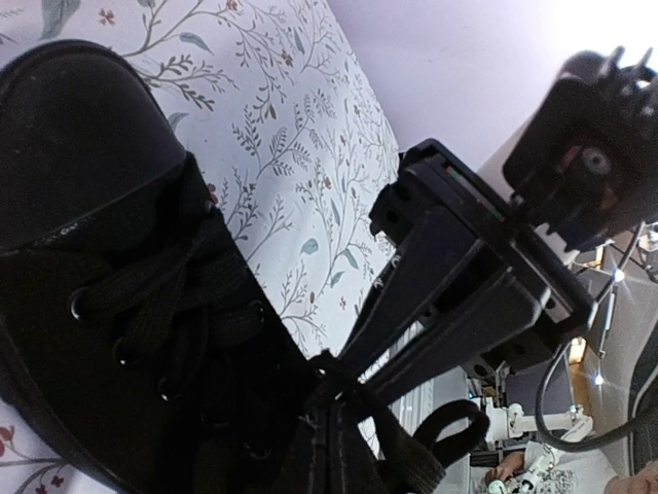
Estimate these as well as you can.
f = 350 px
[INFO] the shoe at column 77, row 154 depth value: 6.6 centimeters.
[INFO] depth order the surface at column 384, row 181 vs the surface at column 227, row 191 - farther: The surface at column 384, row 181.
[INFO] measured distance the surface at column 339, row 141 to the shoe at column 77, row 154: 29.4 centimeters.
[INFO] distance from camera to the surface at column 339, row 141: 34.0 centimeters.
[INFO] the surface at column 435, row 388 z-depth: 46.5 centimeters.
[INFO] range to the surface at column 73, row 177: 6.5 centimeters.
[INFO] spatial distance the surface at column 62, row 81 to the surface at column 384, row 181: 41.4 centimeters.
